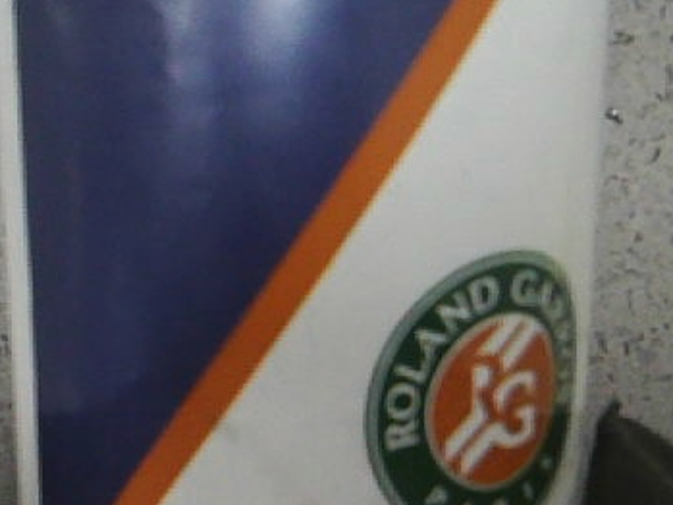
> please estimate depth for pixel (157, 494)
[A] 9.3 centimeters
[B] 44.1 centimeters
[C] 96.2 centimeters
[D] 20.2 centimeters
[A]
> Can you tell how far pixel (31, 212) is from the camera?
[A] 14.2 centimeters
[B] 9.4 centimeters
[B]
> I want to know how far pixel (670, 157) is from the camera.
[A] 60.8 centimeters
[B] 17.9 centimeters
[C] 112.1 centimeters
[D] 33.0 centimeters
[B]
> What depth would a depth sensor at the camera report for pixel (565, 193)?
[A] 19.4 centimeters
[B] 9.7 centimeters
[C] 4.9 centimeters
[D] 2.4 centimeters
[B]
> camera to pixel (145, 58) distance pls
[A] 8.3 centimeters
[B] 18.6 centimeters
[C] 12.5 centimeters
[A]
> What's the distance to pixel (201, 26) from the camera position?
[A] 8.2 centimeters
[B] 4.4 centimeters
[A]
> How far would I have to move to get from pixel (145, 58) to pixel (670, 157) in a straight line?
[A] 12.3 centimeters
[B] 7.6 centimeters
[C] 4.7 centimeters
[A]
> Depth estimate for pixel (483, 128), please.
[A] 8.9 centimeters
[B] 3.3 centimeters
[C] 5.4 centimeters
[A]
